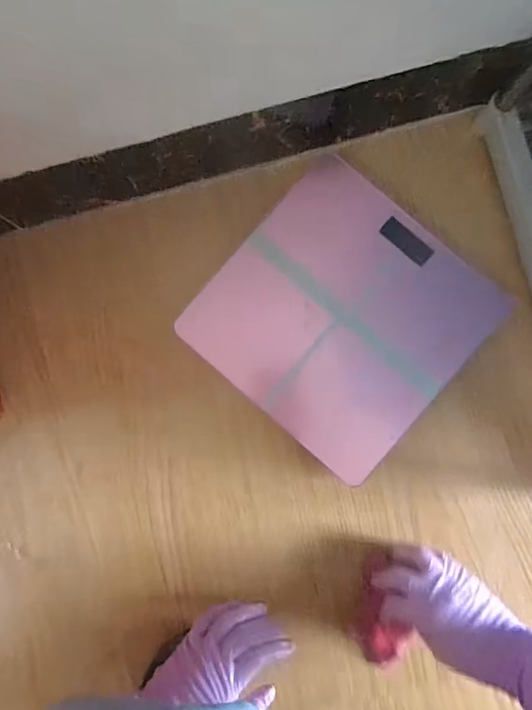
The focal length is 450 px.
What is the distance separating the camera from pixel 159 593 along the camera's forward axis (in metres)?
0.478

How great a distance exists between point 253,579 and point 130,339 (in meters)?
0.286

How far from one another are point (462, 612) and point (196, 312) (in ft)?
1.227

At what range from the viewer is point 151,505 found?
483 millimetres

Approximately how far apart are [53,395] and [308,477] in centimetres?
28.5

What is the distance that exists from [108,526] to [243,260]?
12.39 inches

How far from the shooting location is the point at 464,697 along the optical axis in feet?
1.543

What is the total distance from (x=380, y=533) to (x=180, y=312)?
0.315 metres

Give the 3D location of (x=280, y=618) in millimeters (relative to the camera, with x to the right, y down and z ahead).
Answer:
(15, 277, 478)

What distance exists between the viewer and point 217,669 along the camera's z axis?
15.91 inches

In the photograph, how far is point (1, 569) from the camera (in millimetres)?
475

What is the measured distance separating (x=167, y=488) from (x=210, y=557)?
85 mm

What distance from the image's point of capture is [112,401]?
48.4 cm

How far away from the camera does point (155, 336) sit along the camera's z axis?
1.581 ft

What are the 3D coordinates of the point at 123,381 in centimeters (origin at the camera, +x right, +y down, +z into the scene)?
(-15.2, 2.9, 48.5)

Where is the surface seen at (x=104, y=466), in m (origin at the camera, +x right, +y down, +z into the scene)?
(-0.171, 0.118, 0.482)

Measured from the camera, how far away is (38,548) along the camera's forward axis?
47.8cm

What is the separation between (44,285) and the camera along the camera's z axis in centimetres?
48.8
